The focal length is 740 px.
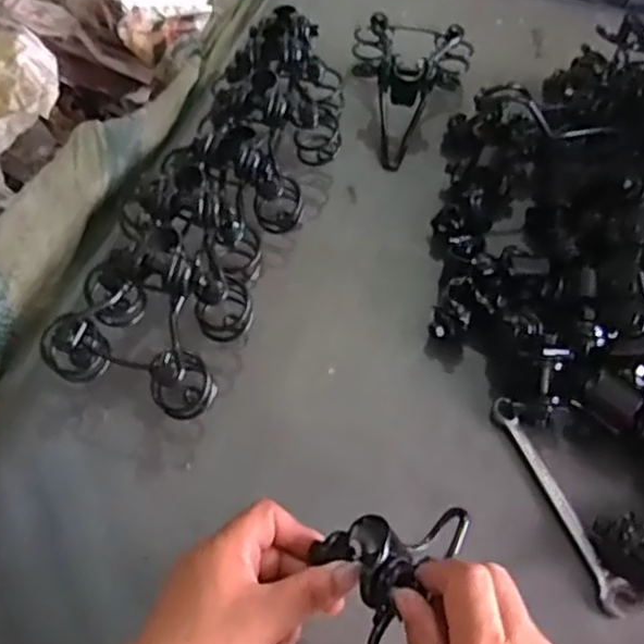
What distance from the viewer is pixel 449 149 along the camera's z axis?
2.468 ft

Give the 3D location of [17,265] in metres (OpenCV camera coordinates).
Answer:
(-0.265, -0.049, 0.640)

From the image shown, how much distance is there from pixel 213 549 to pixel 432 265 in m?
0.349

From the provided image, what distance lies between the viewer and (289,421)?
1.843 ft

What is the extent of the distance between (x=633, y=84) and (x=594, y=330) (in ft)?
0.889

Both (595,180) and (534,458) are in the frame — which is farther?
(595,180)

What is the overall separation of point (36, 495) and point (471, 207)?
43.0cm

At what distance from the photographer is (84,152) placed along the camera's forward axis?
2.316 feet

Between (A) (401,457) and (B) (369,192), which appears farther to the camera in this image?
(B) (369,192)

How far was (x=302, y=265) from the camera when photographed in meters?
0.659

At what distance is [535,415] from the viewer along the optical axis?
570 mm

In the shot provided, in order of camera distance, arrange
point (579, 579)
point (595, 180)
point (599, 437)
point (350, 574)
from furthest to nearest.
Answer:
point (595, 180) → point (599, 437) → point (579, 579) → point (350, 574)

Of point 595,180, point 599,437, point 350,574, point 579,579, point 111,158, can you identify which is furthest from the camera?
point 111,158

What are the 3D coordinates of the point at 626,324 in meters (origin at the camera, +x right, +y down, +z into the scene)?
(0.229, 0.002, 0.565)

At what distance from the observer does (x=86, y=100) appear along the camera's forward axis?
2.723 ft

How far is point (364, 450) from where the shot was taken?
1.799 ft

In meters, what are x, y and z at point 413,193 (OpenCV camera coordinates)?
(0.090, -0.126, 0.723)

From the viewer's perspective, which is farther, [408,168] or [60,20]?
[60,20]

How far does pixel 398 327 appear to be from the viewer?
62.4 centimetres

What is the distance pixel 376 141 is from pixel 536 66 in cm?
24.3

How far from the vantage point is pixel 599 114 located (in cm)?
70.1

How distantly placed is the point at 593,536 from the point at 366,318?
239 millimetres

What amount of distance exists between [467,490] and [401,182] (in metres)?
0.321
